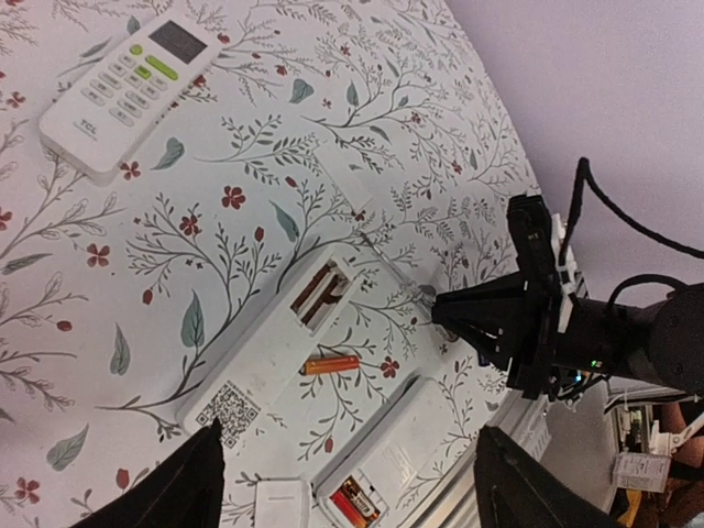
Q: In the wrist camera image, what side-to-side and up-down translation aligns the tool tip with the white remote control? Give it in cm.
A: 13.8 left; 8.7 up
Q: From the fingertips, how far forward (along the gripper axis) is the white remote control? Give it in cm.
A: 12.7
